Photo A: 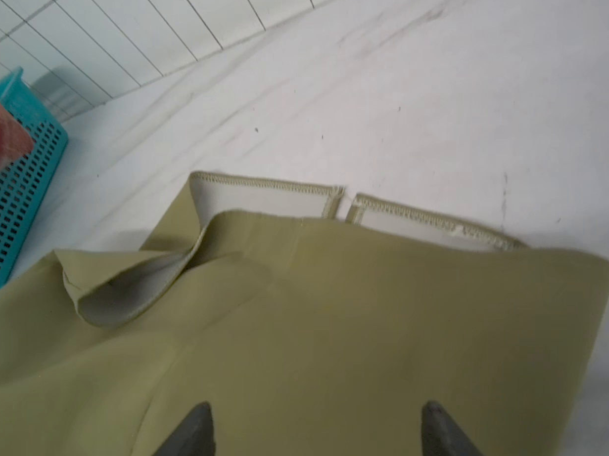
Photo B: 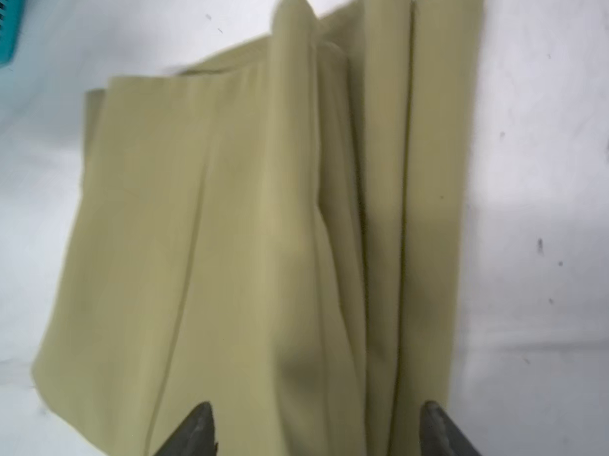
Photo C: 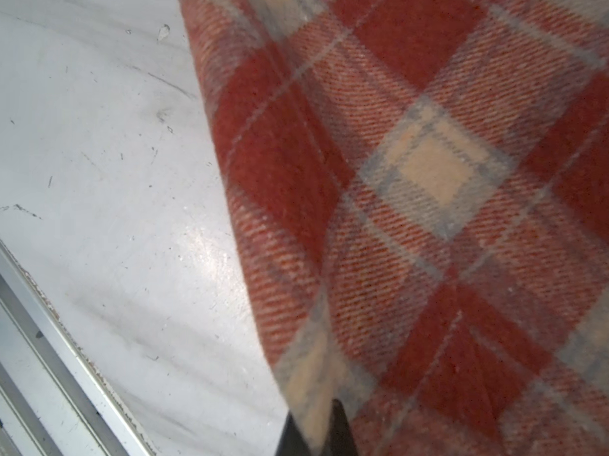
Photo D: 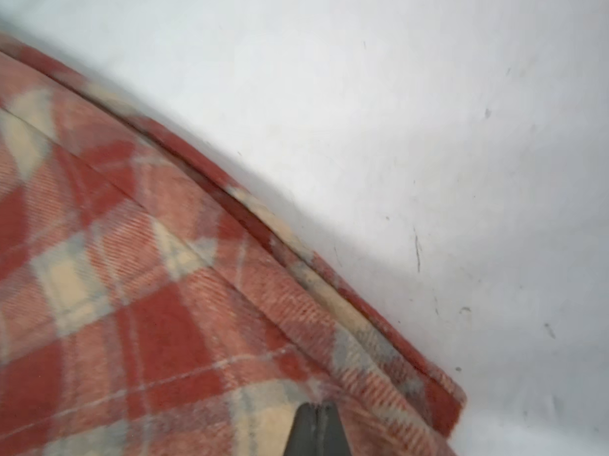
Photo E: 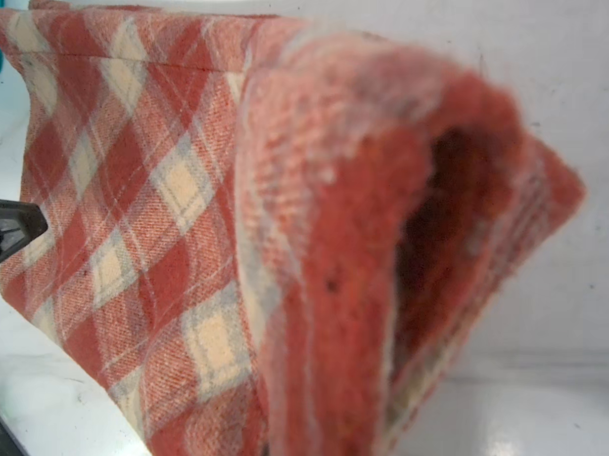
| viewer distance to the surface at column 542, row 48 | 11.2 centimetres |
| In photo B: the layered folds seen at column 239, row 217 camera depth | 14.5 centimetres |
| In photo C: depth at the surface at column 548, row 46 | 11.7 centimetres |
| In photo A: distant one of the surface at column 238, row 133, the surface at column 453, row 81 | the surface at column 238, row 133 |
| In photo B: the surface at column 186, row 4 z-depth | 21.8 centimetres |
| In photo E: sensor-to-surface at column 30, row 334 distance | 36.1 centimetres |
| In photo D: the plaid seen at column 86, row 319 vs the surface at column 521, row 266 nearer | the surface at column 521, row 266 |
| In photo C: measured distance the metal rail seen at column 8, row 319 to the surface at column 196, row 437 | 11.9 centimetres |
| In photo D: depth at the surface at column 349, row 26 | 15.6 centimetres |
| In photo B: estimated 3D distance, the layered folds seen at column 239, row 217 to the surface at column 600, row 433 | 13.6 centimetres |
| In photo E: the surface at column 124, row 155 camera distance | 22.3 centimetres |
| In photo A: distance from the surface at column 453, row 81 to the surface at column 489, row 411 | 22.3 centimetres |
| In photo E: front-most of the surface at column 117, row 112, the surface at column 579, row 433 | the surface at column 579, row 433 |
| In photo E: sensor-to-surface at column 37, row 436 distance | 35.9 centimetres |
